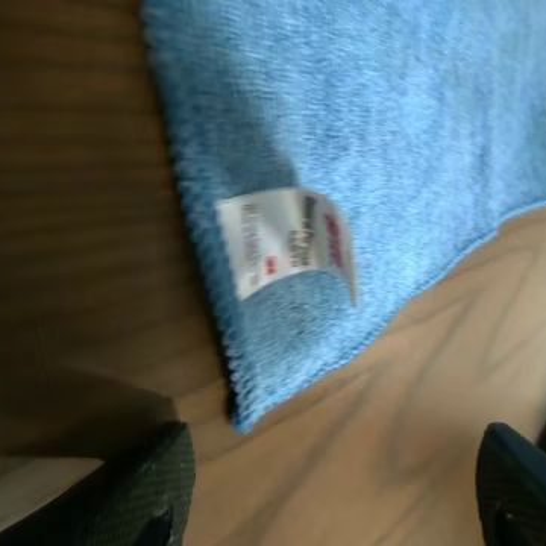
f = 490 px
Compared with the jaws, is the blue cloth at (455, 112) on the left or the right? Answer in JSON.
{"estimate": "right"}
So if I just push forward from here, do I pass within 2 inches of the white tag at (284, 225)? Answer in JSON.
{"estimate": true}
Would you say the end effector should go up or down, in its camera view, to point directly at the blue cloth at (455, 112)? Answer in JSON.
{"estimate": "up"}
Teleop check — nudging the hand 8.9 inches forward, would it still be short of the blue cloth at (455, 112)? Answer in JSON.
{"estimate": false}
